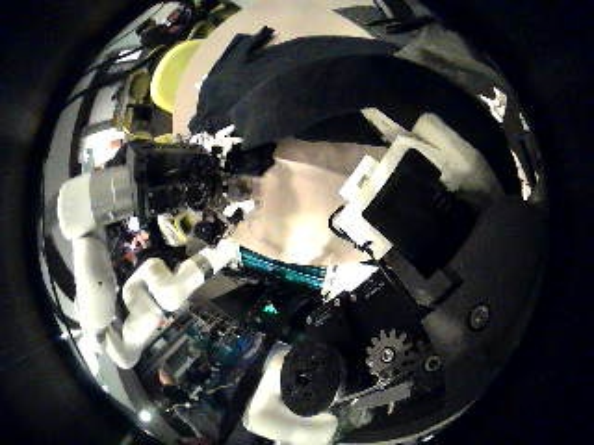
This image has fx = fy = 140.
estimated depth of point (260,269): 50.7 cm
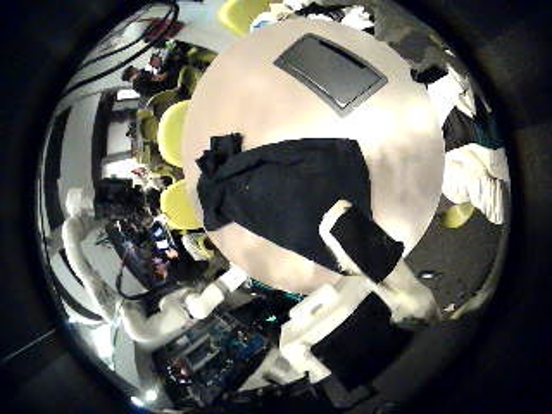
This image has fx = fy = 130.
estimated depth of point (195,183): 54.3 cm
